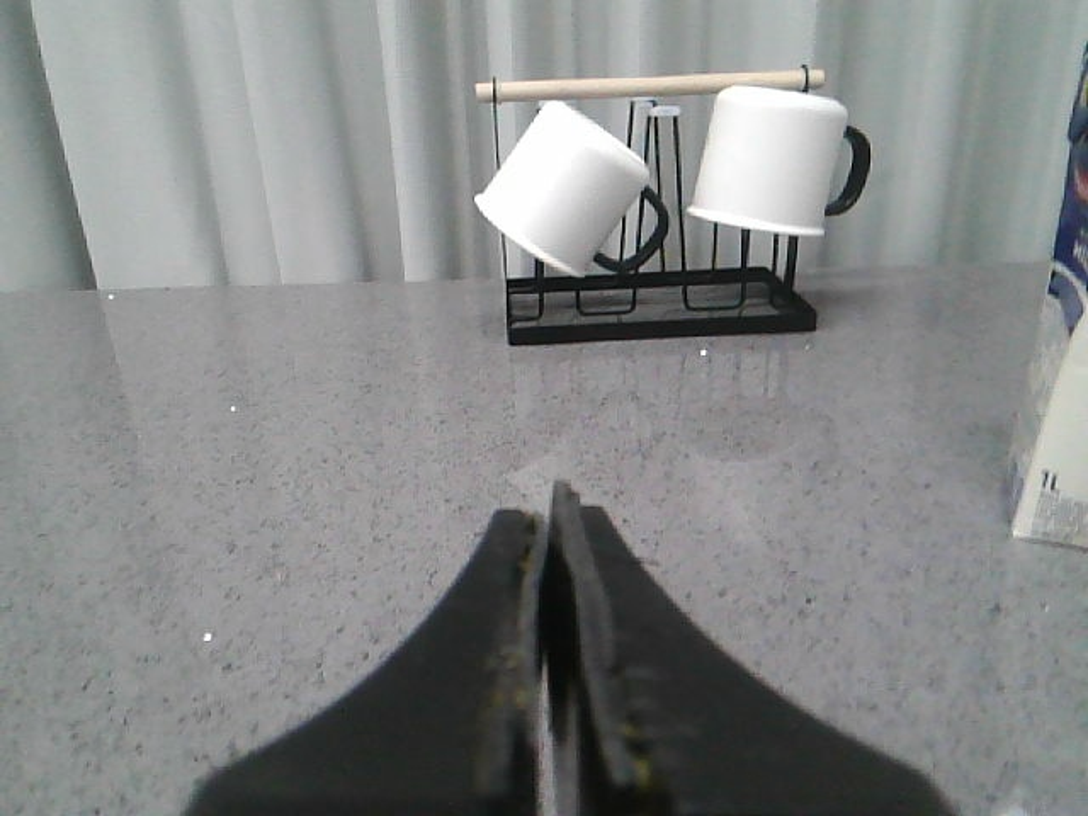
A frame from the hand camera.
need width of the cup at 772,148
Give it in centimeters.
About 8.6 centimeters.
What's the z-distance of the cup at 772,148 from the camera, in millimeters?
533 millimeters.
